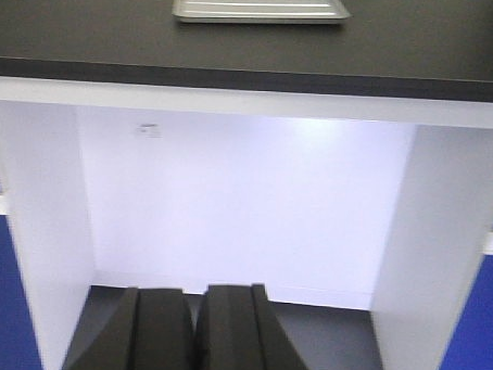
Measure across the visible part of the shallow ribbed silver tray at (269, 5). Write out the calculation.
Real size ≈ 24.3 cm
Edge pixels: (174, 4), (344, 7)
Size in the image = sqrt((344 - 174)^2 + (7 - 4)^2) = 170 px
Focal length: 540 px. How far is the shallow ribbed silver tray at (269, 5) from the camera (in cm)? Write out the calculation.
Distance from the camera = focal length * real size / size in the image = 540 * 24.3 / 170 = 77.2 cm
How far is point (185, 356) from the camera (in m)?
0.095
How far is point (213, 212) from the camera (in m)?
1.194
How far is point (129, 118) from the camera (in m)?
1.086
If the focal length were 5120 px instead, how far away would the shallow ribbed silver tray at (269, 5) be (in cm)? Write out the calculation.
Distance from the camera = focal length * real size / size in the image = 5120 * 24.3 / 170 = 731.9 cm
